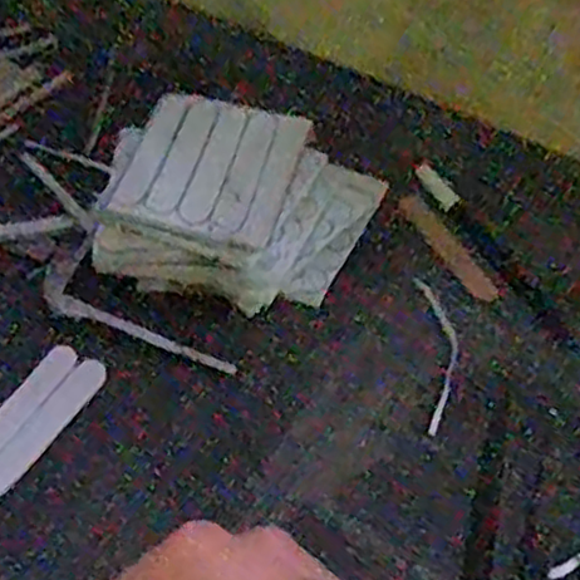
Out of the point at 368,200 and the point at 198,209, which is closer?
the point at 198,209

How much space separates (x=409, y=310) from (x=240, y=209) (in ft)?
0.36

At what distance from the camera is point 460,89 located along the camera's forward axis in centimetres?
52.1

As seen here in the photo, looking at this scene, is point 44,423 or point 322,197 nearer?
point 44,423

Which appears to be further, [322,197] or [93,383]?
[322,197]

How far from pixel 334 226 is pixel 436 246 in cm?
5.9

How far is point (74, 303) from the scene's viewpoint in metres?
0.45

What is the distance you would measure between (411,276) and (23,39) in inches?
12.59

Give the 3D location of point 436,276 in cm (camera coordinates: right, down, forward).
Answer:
(8.2, -0.7, 47.8)

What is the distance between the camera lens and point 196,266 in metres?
0.43

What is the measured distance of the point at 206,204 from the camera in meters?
0.44

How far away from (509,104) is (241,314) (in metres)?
0.21

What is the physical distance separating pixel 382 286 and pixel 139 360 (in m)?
0.14

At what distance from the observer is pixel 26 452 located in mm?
413

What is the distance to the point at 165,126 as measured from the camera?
0.48m

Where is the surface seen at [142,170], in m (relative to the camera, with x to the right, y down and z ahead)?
(-0.080, -0.065, 0.454)

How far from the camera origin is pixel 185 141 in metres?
0.47

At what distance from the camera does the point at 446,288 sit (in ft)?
1.56

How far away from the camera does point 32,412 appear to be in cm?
42.4

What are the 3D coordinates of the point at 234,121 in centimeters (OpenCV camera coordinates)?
(-3.2, -9.7, 48.5)

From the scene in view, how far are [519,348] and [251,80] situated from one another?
0.724 feet
